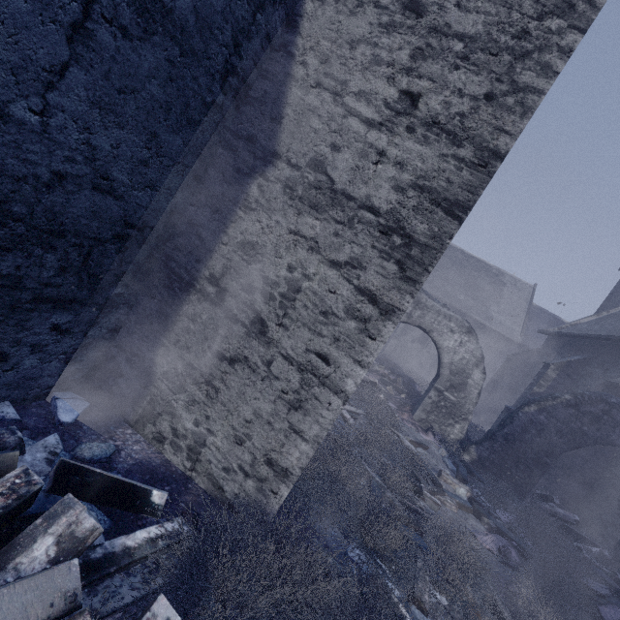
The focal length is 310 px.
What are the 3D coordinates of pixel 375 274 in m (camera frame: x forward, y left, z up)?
(2.87, -0.60, 0.33)

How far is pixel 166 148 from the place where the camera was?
273cm

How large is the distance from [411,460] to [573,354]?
14973 mm

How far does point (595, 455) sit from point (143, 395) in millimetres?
14577

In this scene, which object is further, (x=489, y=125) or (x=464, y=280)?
(x=464, y=280)

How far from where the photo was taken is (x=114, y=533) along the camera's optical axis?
2.34 metres

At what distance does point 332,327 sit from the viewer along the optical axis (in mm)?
2936

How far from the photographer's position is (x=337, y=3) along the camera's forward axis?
3020mm

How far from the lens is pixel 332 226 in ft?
9.73

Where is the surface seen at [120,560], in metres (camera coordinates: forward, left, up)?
(2.00, 1.22, -1.61)

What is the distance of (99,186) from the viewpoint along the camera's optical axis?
95.0 inches

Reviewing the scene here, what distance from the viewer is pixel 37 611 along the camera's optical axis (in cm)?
145

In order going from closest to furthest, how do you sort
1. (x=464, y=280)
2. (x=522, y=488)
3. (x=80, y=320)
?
1. (x=80, y=320)
2. (x=522, y=488)
3. (x=464, y=280)

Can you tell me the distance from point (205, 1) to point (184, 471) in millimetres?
4144

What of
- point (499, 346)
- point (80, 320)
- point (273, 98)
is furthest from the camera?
point (499, 346)

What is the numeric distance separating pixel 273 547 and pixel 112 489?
131cm

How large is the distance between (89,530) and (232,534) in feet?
3.64

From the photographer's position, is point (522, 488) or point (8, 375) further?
point (522, 488)

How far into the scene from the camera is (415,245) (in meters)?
2.80

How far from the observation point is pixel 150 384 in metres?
3.35

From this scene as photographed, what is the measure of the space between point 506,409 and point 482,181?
16606mm

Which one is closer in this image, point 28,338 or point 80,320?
point 28,338

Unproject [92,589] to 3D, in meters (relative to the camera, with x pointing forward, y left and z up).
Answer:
(1.83, 1.29, -1.65)
